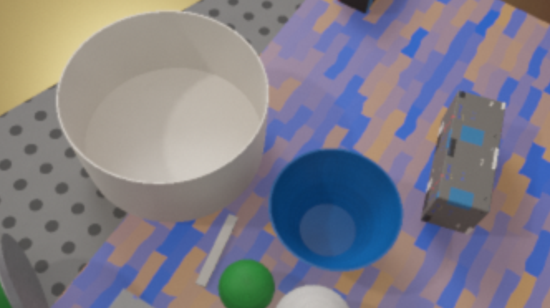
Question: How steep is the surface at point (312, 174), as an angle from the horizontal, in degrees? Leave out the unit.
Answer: 60

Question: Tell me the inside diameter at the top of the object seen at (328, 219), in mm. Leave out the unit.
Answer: 99

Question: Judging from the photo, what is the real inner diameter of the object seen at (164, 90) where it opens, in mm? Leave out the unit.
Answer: 156

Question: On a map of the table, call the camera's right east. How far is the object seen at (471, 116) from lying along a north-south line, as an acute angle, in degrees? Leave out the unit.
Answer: 12

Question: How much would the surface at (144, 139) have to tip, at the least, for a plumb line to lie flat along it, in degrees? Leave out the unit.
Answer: 90

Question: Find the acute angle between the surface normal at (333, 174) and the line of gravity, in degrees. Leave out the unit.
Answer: 60

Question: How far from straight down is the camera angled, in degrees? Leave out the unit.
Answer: 30

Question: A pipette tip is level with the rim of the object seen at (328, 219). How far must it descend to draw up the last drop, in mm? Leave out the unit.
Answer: 46

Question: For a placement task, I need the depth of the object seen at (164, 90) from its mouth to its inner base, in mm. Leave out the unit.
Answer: 70

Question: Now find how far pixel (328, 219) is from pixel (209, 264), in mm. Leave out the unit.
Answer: 106

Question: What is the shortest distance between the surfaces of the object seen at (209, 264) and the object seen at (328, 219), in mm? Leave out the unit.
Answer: 42

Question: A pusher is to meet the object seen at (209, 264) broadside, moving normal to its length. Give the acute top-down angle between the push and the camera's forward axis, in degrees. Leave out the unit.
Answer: 68

